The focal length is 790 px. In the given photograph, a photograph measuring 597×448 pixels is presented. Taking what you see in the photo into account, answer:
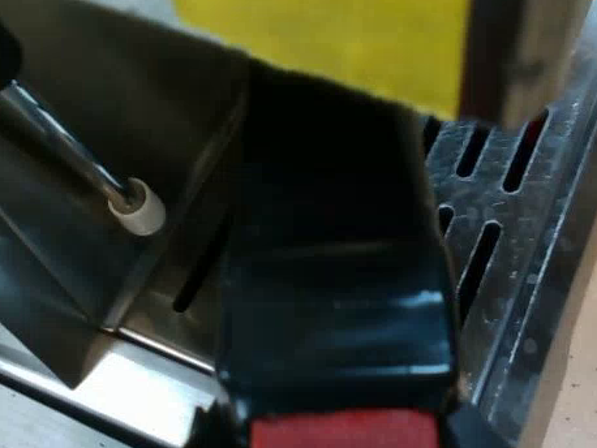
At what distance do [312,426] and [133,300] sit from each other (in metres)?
0.17

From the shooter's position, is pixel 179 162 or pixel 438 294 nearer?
pixel 438 294

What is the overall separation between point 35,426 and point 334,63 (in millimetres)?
204

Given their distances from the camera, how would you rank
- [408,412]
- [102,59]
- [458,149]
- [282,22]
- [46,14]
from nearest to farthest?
[282,22]
[408,412]
[46,14]
[102,59]
[458,149]

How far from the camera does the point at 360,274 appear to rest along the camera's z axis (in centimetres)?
8.2

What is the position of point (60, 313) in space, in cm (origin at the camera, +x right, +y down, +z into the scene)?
(-6.7, 2.5, 22.2)

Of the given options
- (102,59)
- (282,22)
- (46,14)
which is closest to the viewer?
(282,22)

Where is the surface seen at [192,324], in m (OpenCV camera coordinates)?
(-0.032, 0.031, 0.238)

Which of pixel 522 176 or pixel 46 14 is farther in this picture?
pixel 522 176

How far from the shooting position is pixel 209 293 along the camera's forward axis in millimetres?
244

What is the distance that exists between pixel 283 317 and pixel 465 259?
0.17 m

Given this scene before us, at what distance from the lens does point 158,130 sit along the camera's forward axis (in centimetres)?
23.2

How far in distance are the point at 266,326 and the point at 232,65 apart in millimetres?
197

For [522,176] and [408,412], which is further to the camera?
[522,176]

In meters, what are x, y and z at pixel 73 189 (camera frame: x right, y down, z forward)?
(-0.059, -0.009, 0.208)

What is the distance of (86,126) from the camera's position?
19.6 centimetres

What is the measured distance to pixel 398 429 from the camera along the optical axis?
0.08 m

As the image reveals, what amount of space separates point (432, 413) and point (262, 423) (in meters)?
0.02

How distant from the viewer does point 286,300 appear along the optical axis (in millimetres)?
81

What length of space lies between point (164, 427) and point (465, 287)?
99mm

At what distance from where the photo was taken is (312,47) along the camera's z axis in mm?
62

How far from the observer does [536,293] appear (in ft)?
0.78

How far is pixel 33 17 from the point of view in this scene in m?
0.17
